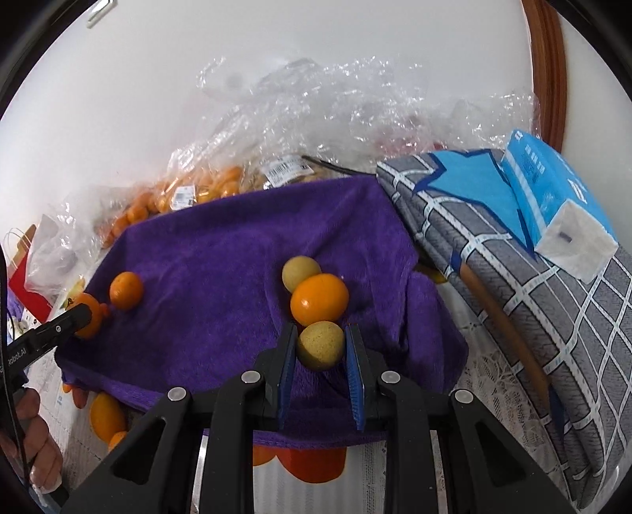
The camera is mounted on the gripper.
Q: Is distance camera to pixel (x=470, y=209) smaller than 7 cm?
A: No.
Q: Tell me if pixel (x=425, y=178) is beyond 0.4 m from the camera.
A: No.
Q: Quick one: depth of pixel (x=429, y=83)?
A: Around 26.9 cm.
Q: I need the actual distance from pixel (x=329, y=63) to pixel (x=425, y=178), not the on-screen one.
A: Around 25.4 cm.
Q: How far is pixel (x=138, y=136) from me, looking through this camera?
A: Around 31.0 cm.
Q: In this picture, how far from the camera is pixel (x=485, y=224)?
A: Around 14.1 cm.
